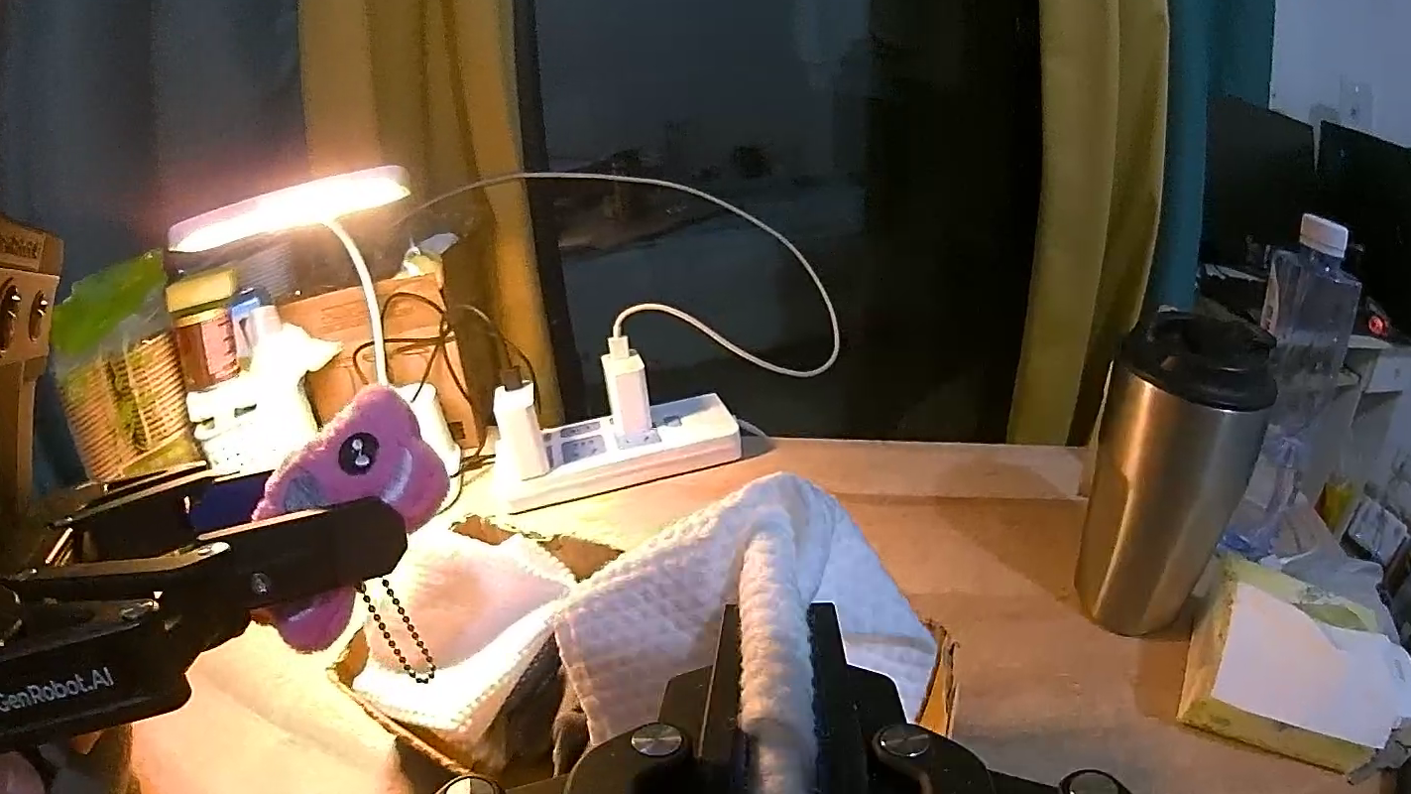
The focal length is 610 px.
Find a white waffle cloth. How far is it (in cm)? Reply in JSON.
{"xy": [774, 548], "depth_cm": 12.3}
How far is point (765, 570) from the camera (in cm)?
11.7
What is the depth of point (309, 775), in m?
0.228
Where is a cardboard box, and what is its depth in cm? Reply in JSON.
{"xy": [334, 315], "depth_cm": 39.8}
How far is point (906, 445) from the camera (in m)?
0.483
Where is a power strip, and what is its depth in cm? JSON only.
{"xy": [593, 459], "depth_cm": 43.7}
